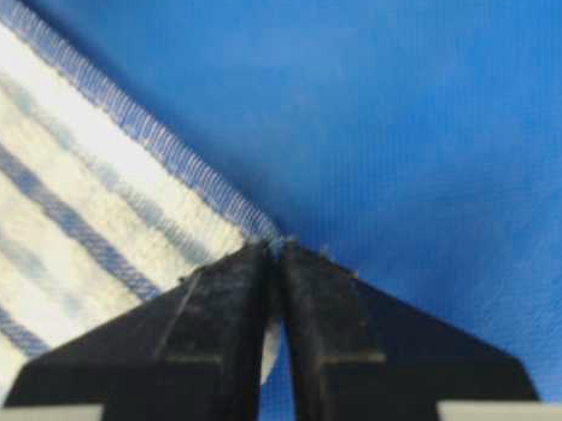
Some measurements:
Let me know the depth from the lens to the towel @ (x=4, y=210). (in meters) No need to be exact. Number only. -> 0.18
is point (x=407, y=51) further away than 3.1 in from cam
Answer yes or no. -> yes
